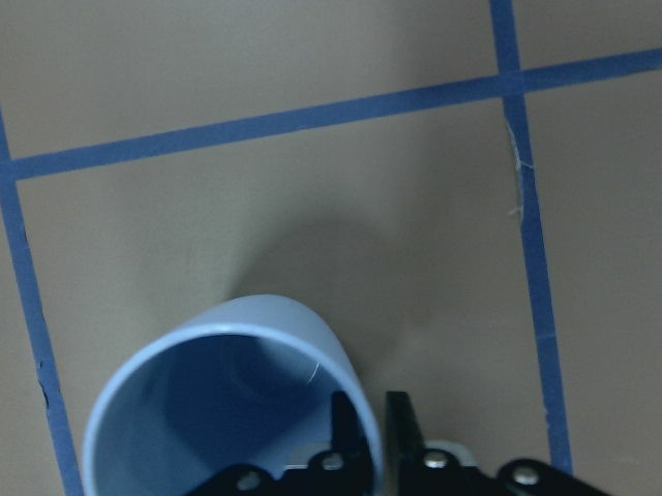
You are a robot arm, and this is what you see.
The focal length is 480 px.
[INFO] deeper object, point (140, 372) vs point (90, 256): Point (90, 256)
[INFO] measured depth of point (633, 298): 222 mm
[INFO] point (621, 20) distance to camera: 211 mm
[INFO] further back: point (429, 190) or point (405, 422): Point (429, 190)
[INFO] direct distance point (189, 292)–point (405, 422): 132 mm
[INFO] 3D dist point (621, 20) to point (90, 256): 266 mm
